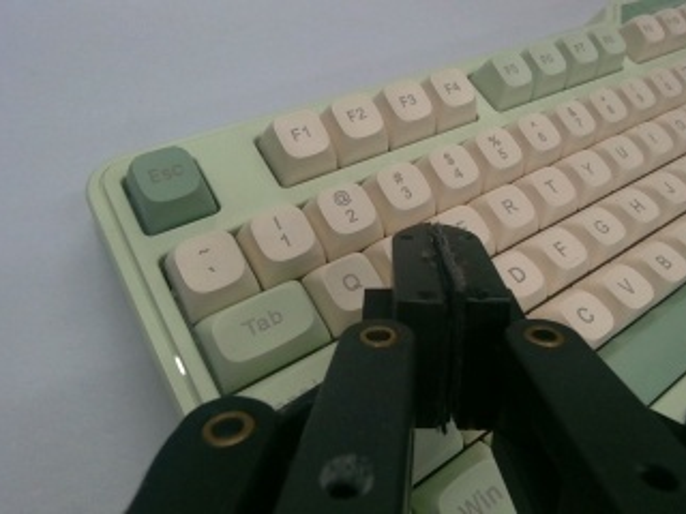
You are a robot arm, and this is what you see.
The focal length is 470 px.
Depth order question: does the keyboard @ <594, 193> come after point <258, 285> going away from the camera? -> Yes.
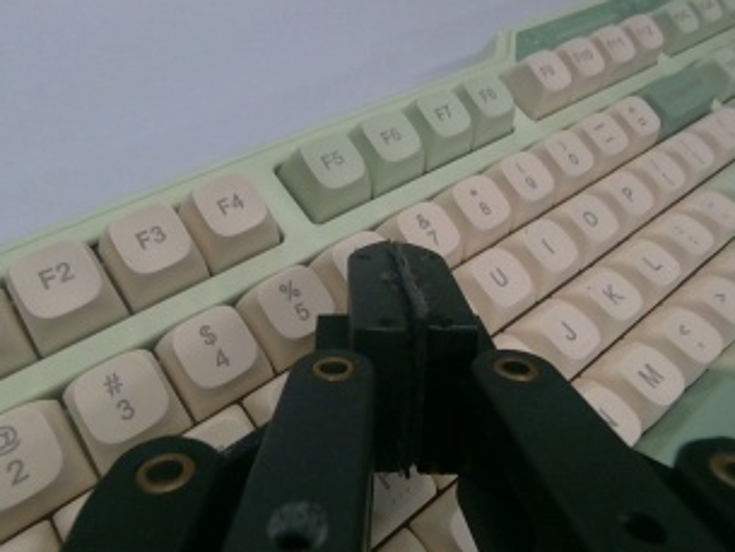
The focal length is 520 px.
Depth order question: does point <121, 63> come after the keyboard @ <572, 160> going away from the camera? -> Yes.
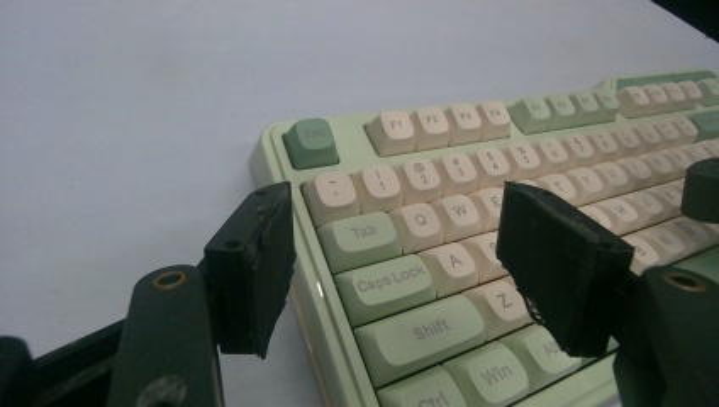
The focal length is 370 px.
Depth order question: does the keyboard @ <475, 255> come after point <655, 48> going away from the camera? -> No.
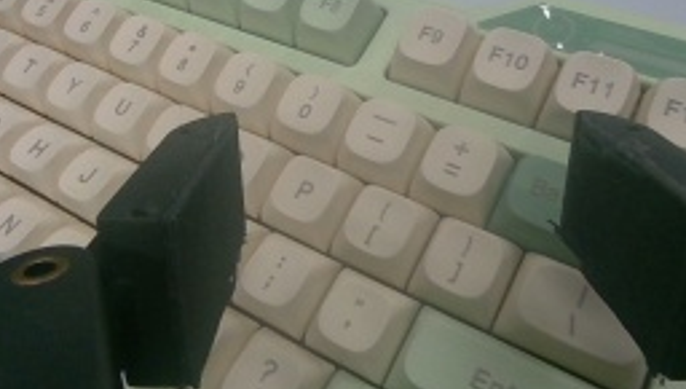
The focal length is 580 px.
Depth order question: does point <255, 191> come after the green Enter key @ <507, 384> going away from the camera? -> Yes.
